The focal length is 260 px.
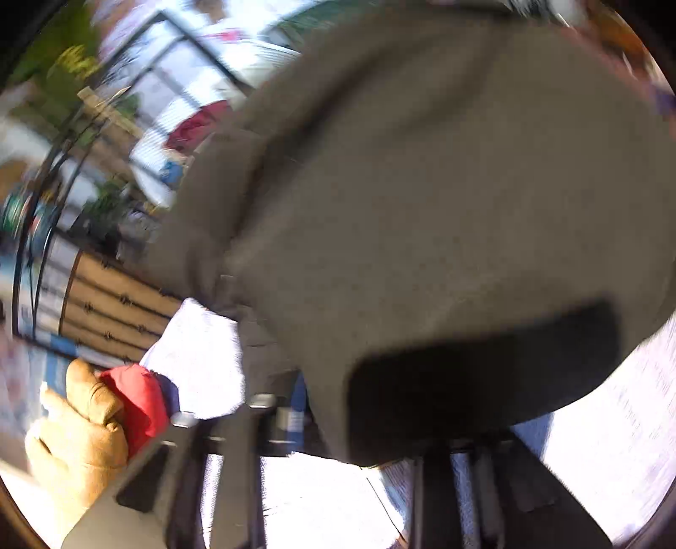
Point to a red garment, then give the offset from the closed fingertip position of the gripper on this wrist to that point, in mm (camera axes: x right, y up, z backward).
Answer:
(140,397), offset (-282, -131, -132)

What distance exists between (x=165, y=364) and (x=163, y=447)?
46.6 cm

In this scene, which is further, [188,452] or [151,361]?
[151,361]

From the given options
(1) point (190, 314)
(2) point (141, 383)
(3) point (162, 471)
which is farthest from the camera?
(1) point (190, 314)

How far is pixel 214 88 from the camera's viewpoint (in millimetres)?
1095

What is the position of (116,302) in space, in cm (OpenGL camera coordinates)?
(-85.9, -7.7, -73.2)

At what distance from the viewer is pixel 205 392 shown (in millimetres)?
308

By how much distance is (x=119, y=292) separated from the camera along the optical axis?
0.73 m

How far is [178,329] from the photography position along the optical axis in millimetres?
409

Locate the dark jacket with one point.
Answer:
(423, 190)

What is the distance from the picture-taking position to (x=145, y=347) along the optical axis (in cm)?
91.7

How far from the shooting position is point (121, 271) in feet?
2.29

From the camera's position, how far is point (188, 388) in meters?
0.33

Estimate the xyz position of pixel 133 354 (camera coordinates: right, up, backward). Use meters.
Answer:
(-0.934, -0.332, -0.879)

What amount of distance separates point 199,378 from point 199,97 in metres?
1.60

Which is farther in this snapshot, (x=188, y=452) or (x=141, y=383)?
(x=141, y=383)

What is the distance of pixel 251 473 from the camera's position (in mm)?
40

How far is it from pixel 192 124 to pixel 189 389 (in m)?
1.38

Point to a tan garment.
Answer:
(80, 427)
